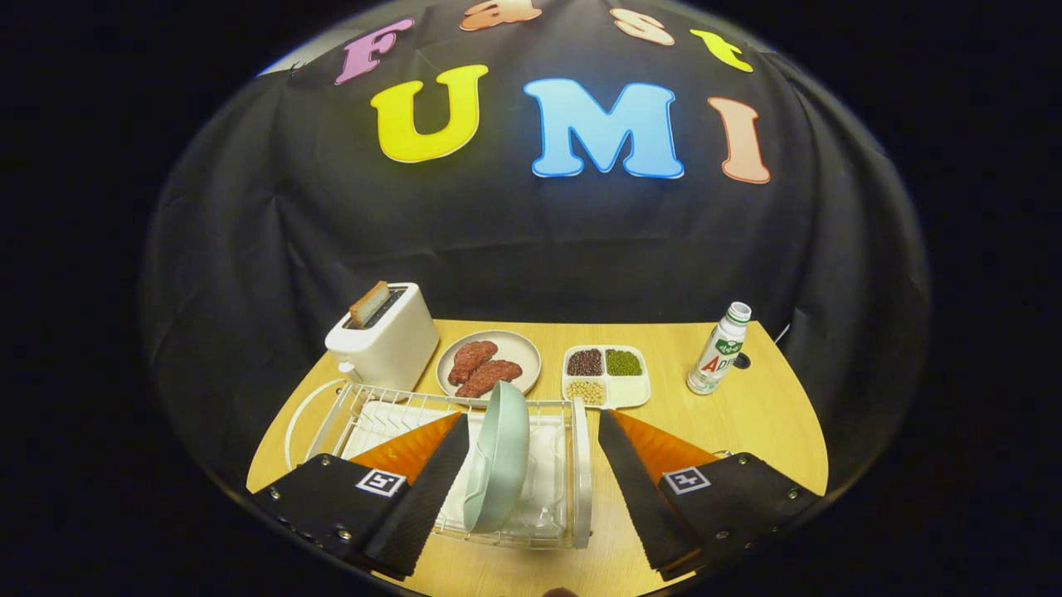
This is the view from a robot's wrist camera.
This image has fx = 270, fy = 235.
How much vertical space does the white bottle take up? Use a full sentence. The white bottle rises 20.2 cm from the tabletop.
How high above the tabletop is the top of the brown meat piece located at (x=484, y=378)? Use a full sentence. Measured up from the tabletop, the highest point of the brown meat piece located at (x=484, y=378) is at 3.1 cm.
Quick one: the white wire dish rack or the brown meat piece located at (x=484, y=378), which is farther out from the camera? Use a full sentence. Between the brown meat piece located at (x=484, y=378) and the white wire dish rack, the one lying at greater depth is the brown meat piece.
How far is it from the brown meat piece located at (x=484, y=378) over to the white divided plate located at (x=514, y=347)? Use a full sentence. distance from the brown meat piece located at (x=484, y=378) to the white divided plate located at (x=514, y=347) is roughly 11.3 cm
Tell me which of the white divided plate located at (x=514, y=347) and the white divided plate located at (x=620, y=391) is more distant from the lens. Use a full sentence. In terms of distance to the camera, between the white divided plate located at (x=514, y=347) and the white divided plate located at (x=620, y=391) the larger belongs to the white divided plate located at (x=514, y=347).
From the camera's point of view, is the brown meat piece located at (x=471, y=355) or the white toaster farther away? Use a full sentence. Of the white toaster and the brown meat piece located at (x=471, y=355), the one with the larger depth is the brown meat piece.
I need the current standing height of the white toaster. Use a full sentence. In this pose, the height of the white toaster is 16.5 cm.
